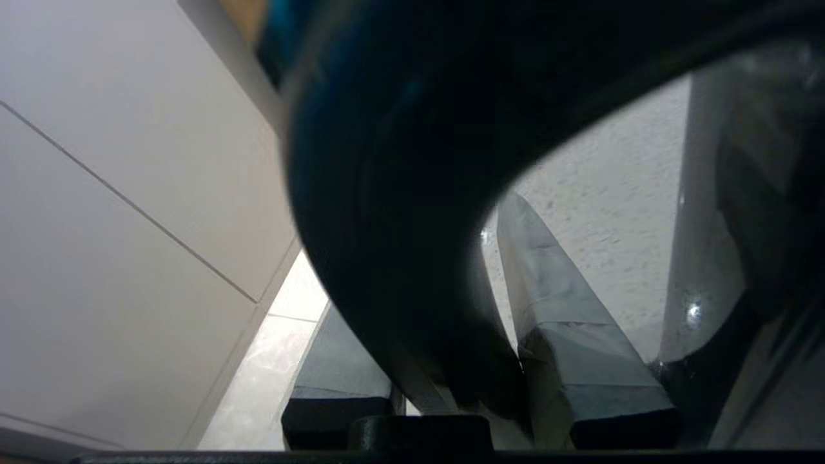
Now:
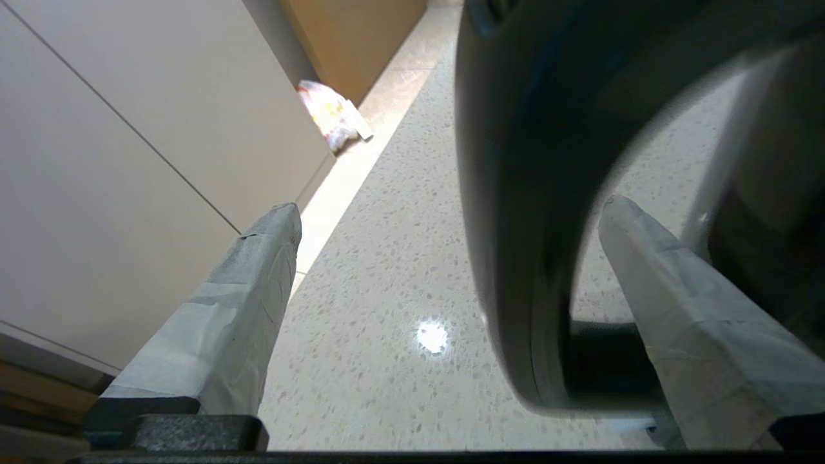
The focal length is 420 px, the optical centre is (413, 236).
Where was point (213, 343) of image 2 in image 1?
moved
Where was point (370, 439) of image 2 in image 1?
out of view
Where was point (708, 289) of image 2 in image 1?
on the gripper
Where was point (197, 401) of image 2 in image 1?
on the gripper
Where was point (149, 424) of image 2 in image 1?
on the gripper
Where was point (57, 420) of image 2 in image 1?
out of view
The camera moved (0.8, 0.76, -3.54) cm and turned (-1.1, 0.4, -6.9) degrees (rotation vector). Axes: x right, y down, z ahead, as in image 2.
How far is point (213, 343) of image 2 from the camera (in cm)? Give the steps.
In image 1: it moved, so can't triangulate
Depth ≈ 8.4 cm
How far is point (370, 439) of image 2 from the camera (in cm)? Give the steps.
In image 1: out of view, so can't triangulate
Depth ≈ 23.9 cm
